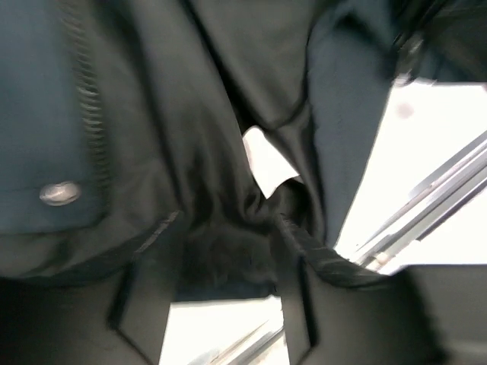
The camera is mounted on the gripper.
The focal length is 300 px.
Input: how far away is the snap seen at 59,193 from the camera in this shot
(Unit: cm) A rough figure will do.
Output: 14
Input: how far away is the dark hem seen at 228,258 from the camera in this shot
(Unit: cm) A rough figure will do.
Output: 17
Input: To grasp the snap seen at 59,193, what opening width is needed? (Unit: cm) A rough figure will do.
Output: 1
